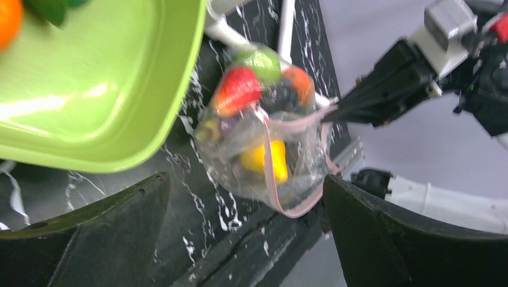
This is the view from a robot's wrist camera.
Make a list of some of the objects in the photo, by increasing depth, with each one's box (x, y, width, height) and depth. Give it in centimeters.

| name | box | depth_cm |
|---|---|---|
| green plastic bowl | [0, 0, 207, 173] | 27.6 |
| red toy vegetable | [213, 67, 49, 50] | 33.6 |
| green toy fruit | [233, 48, 49, 36] | 37.3 |
| orange toy fruit | [282, 67, 32, 38] | 39.0 |

